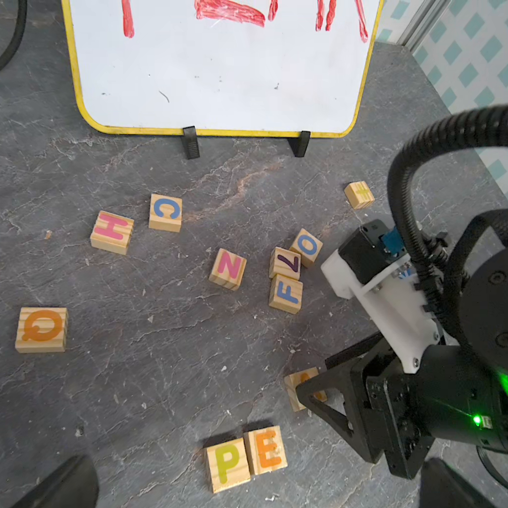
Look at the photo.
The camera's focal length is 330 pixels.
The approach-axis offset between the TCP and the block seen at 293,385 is 17.6 cm.
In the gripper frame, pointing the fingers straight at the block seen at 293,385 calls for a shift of 3.7 cm to the right and 12.8 cm down.
